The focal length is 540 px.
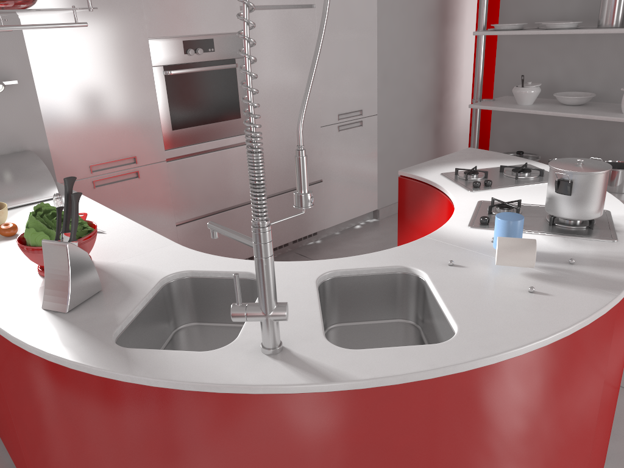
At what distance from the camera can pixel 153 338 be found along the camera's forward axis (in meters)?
1.53

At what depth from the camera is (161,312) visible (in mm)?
1577

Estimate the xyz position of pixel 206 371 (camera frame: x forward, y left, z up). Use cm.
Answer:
(115, 23, -29)

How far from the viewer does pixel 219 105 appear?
3.21 m

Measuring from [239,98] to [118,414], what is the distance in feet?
7.91

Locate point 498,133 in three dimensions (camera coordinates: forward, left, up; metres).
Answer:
(4.54, -1.57, 0.85)

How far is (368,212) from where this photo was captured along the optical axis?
4.46 metres

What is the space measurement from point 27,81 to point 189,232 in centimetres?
119

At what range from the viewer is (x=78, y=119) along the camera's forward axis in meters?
2.68

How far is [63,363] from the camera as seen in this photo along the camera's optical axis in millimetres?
1228

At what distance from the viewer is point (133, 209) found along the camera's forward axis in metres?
3.00

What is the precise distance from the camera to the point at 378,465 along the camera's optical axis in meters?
1.19

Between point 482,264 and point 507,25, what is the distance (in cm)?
276

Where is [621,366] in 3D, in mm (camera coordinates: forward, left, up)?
(1603, -917, -393)

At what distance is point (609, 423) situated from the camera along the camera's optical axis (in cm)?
166

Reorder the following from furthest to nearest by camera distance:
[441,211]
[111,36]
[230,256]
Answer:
1. [230,256]
2. [111,36]
3. [441,211]

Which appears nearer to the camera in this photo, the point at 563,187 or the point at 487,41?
the point at 563,187

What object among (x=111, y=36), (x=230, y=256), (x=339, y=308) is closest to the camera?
(x=339, y=308)

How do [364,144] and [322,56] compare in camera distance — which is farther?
[364,144]

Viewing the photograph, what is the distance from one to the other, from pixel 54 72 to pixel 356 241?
231 cm

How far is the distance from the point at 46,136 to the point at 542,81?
3.49 m

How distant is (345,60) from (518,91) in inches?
48.9
